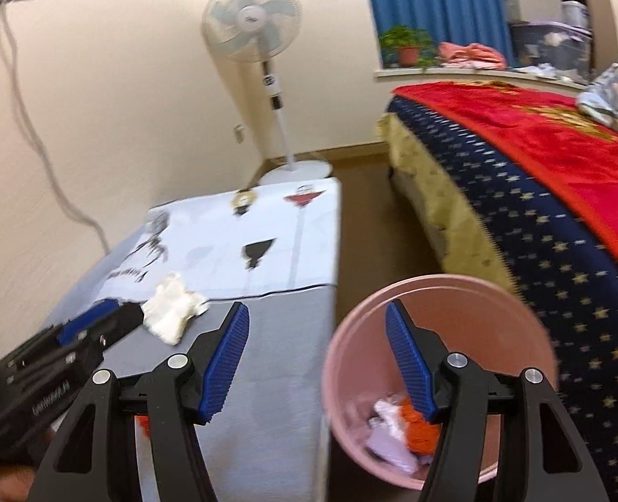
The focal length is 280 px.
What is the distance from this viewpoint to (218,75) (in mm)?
1056

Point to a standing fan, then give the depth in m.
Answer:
(252, 28), 0.881 m

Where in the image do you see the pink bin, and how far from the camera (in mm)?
(444, 290), 318 mm

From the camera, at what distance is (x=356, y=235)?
102.5cm

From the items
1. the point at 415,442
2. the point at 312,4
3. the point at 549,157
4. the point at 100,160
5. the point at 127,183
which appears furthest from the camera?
the point at 312,4

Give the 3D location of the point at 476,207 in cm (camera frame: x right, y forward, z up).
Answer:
(24.6, 35.4, 6.1)

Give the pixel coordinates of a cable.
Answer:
(42, 150)

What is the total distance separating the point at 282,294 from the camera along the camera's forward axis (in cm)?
34.9

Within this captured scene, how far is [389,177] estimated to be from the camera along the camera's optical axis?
131.3cm

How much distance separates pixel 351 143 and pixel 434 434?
151.8 centimetres

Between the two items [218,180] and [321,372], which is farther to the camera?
[218,180]

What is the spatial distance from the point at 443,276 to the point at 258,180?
4.198 ft

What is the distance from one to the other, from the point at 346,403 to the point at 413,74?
1.587 metres

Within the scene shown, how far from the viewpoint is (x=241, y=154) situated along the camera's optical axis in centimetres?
129.6

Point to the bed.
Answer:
(566, 223)

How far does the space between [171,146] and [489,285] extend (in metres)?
0.876

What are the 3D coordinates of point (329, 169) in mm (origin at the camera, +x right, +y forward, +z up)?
(108, 1429, 429)

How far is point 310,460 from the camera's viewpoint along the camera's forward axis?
18.3cm

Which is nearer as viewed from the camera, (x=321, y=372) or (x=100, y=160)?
(x=321, y=372)

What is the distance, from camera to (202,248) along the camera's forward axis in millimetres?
487

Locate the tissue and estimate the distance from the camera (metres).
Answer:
(174, 307), 0.371 metres

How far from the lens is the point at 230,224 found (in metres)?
0.529
